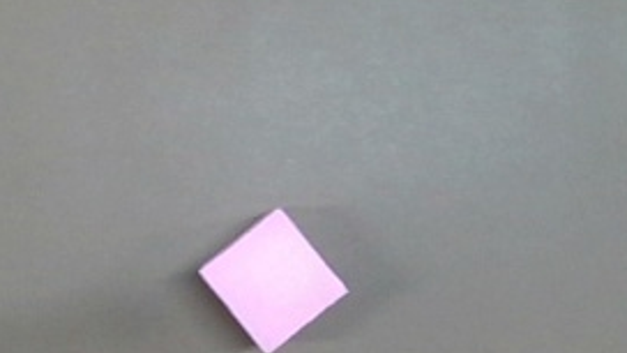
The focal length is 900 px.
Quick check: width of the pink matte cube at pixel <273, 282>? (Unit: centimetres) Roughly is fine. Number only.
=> 6
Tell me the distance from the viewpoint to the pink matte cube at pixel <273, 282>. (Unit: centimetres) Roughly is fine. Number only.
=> 51
